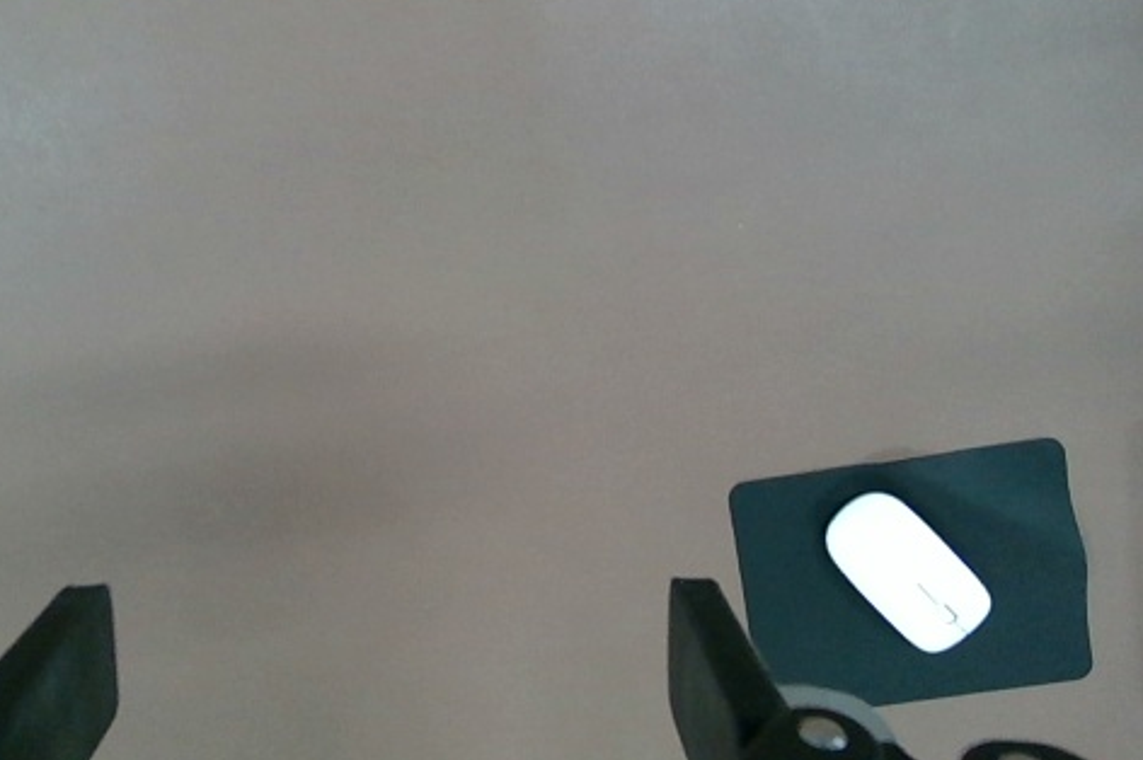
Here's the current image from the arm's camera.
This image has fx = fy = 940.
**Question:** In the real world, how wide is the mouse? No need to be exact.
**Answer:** roughly 57 mm

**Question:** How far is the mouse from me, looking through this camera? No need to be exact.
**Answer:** roughly 567 mm

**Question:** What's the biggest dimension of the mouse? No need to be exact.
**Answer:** roughly 108 mm

